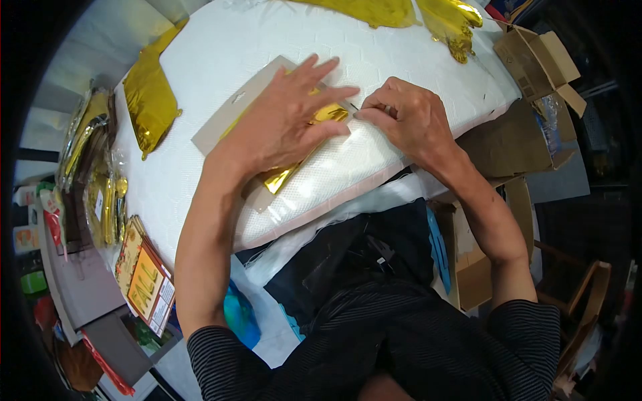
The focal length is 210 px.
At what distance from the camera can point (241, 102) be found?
0.835 ft

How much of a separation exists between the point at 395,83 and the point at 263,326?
1.130 meters

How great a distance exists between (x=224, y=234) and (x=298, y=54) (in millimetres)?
285

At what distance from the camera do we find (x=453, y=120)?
255 millimetres

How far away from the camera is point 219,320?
0.781ft

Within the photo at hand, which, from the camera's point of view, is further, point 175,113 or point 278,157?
point 175,113

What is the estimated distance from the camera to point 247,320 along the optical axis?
0.866 metres

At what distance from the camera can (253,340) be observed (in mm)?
847

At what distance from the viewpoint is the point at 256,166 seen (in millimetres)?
198

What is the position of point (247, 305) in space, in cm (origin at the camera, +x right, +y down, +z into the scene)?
(-39.8, 46.0, 89.4)

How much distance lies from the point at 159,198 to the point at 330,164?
0.292 m

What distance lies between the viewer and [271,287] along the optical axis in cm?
48.0

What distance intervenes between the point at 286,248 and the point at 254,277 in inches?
4.63

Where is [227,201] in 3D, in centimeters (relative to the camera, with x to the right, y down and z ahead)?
(-10.6, -1.3, 19.8)

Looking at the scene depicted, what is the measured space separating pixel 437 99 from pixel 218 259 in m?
0.316

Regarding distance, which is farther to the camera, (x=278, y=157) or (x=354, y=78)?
(x=354, y=78)

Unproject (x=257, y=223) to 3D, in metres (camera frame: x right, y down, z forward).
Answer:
(-0.094, 0.014, 0.266)

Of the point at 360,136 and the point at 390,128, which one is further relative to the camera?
the point at 360,136

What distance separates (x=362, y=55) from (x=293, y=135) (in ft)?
0.654

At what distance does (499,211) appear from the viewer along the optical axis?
214mm

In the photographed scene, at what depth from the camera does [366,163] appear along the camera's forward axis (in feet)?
0.856
